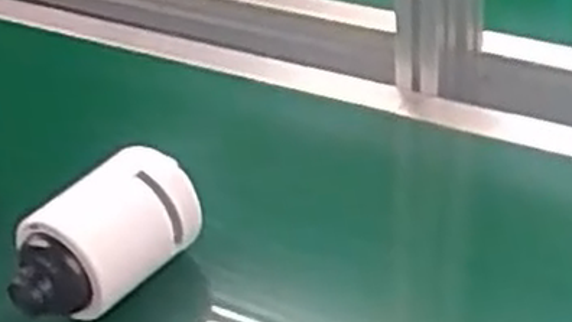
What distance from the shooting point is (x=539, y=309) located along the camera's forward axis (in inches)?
27.33

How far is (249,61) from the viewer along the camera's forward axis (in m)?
0.958

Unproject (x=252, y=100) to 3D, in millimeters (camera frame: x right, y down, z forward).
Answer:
(-30, -53, 929)

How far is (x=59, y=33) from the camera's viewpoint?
3.378 ft

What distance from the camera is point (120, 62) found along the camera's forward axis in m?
0.973

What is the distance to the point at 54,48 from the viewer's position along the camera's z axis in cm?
101.8

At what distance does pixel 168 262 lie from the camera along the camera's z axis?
727 mm

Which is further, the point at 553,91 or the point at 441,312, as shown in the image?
the point at 553,91

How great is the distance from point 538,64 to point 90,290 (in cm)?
49.9

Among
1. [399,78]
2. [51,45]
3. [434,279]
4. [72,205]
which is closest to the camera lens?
[72,205]

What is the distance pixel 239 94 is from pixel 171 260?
0.248 metres

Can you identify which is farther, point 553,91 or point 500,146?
point 553,91

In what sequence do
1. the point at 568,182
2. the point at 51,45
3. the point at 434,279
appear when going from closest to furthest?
1. the point at 434,279
2. the point at 568,182
3. the point at 51,45

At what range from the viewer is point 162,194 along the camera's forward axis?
686 millimetres

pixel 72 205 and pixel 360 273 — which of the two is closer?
pixel 72 205

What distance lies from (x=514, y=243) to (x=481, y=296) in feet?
0.141

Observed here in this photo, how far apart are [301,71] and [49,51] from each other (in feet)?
0.820

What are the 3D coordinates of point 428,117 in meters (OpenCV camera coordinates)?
(0.121, -0.037, 0.900)

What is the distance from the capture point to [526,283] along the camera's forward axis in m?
0.694

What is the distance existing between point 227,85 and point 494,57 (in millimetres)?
247

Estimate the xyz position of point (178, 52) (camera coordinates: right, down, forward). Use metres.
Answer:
(-0.098, -0.099, 0.974)

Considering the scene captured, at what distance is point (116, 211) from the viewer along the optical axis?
65.3cm

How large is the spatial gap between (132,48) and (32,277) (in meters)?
0.386
